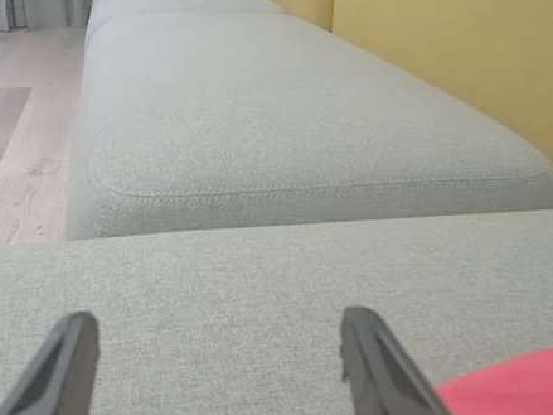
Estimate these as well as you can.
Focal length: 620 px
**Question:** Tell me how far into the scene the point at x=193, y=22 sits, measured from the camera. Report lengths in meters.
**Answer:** Close to 1.365 meters.

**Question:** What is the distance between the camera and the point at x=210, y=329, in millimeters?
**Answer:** Somewhere near 328 millimeters.

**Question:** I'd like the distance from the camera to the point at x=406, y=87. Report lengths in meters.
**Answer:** 0.952 meters, roughly.

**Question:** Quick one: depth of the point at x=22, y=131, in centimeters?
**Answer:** It's 184.2 centimeters away.

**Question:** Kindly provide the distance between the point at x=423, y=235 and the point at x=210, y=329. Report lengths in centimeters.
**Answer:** 20.1 centimeters

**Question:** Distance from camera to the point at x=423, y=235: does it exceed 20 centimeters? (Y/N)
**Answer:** Y

